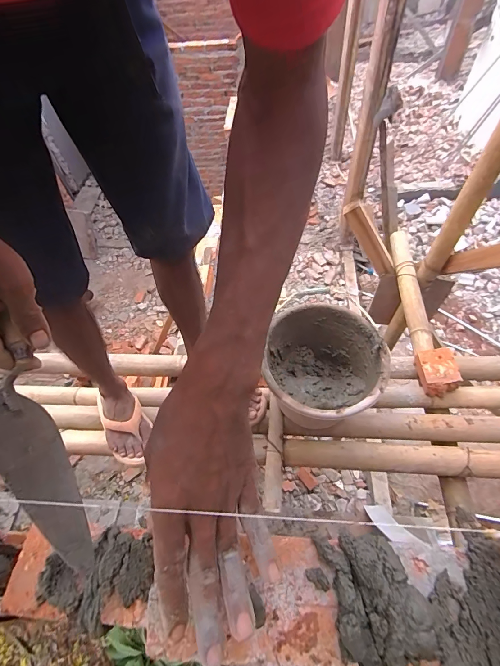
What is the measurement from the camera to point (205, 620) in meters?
0.219

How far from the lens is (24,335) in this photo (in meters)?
0.317

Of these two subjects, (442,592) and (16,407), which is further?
(16,407)

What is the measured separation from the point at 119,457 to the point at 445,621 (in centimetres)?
70.5

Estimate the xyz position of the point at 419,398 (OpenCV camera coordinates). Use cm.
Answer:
(41.6, 16.0, 83.2)

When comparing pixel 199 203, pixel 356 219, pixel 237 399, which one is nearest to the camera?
pixel 237 399

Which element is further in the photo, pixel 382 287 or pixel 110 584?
pixel 382 287

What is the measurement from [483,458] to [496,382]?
0.201 metres

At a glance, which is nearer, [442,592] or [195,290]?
[442,592]

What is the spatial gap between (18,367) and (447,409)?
0.894m

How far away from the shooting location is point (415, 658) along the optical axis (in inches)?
9.37

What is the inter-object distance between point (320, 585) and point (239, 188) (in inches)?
12.18

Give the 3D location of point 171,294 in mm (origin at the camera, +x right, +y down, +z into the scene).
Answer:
(-154, -76, 668)

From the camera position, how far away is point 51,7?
377 mm

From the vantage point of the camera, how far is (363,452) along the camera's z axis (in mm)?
772

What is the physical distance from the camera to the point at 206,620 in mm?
219

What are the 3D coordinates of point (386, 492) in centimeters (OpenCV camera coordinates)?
(98.3, 115.3, 244.1)

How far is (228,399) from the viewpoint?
24.0 cm

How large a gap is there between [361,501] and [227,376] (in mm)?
2627

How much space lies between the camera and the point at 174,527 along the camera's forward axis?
0.228 meters

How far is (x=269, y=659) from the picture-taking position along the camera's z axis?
24.3 centimetres

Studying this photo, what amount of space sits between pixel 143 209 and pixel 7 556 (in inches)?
21.50

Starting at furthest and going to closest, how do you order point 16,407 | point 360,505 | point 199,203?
point 360,505, point 199,203, point 16,407
